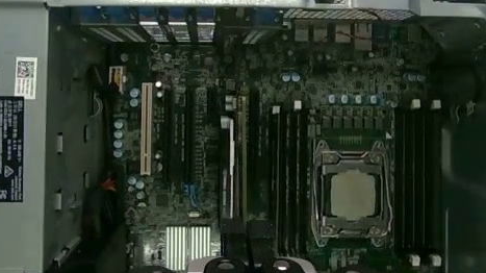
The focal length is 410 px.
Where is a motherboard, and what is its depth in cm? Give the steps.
Location: (300, 128)
Opposite edges: (112, 155), (438, 155)
Span in pixels = 438 - 112 = 326 px
Actual span ≈ 31.7 cm
Depth = focal length · actual span / span in pixels = 410 · 31.7 / 326 = 39.9 cm
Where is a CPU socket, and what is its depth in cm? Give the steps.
Location: (351, 206)
Opposite edges: (351, 151), (351, 237)
Span in pixels = 237 - 151 = 86 px
Actual span ≈ 8.2 cm
Depth = focal length · actual span / span in pixels = 410 · 8.2 / 86 = 39.1 cm
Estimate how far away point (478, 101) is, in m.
0.356
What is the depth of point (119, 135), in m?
0.387
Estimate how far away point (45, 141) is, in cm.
25.1
